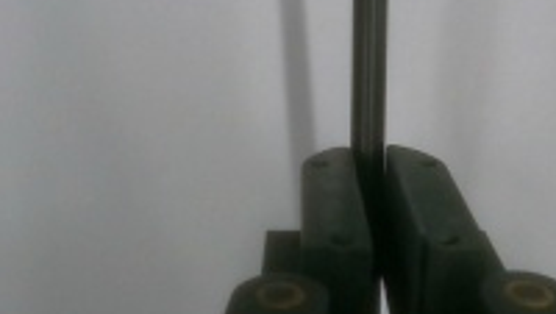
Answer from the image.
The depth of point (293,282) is 7.1 centimeters.
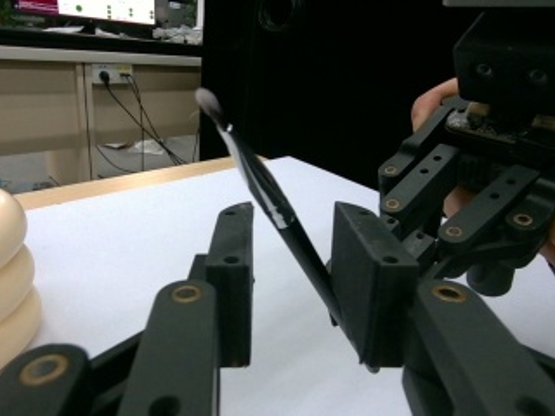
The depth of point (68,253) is 33.3 centimeters.
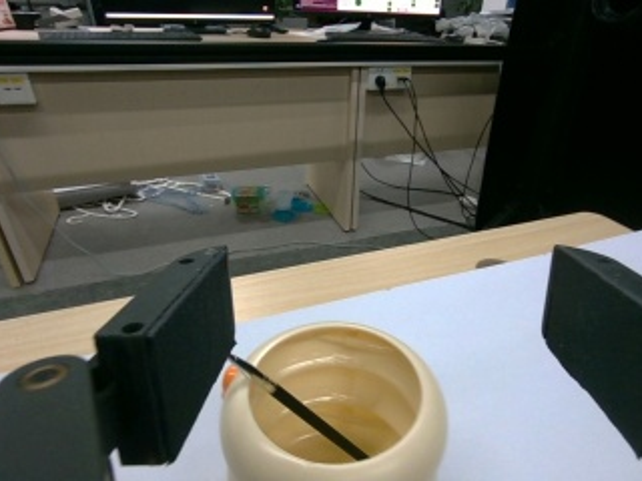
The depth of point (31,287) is 148.1 centimeters.
